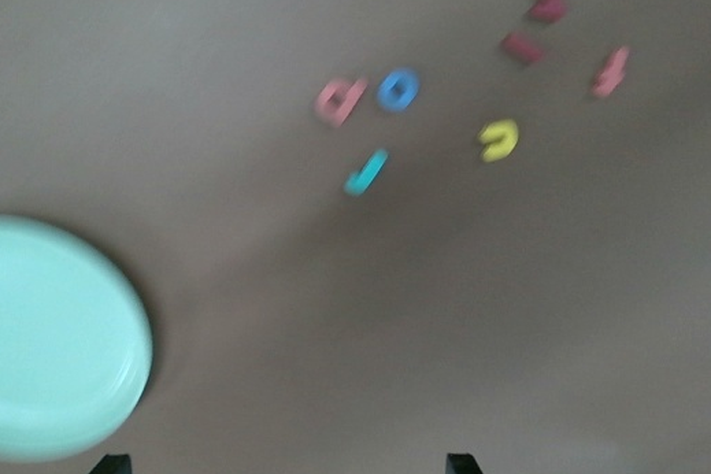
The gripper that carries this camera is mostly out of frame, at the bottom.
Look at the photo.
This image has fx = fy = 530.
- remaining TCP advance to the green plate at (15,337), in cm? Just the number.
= 24.9
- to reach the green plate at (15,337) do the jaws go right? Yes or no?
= no
